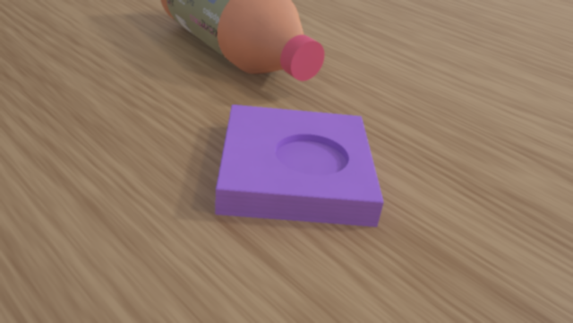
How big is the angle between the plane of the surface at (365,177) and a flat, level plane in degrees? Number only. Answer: 0
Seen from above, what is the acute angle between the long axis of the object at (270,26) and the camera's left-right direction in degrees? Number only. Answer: 54
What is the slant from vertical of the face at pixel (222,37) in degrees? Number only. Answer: 3
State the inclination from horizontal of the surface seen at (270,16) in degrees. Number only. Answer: 36
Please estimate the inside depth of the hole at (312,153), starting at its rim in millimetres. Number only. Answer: 5
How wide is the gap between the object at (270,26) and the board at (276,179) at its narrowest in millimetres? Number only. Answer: 38
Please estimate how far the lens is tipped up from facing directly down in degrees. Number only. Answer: 56
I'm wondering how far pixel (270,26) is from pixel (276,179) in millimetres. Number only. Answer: 146
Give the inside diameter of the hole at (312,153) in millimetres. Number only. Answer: 43
